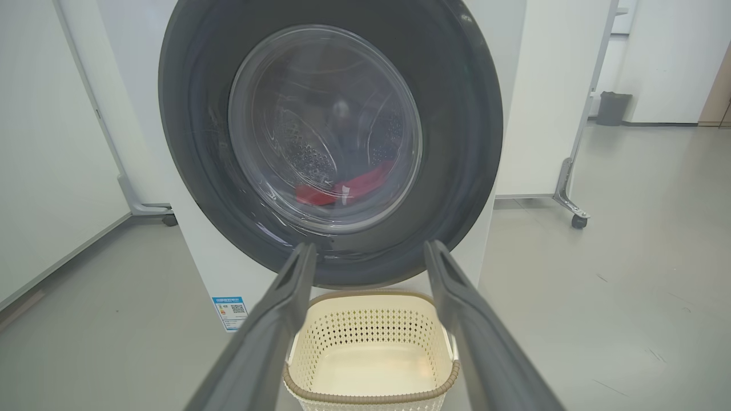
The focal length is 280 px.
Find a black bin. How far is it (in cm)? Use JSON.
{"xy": [615, 101], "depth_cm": 222.5}
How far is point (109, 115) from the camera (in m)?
0.831
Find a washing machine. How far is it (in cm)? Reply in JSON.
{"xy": [288, 181], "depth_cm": 48.9}
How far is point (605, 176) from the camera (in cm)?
142.9
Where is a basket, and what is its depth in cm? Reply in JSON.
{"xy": [374, 363], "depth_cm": 55.2}
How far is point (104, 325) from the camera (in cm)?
58.0
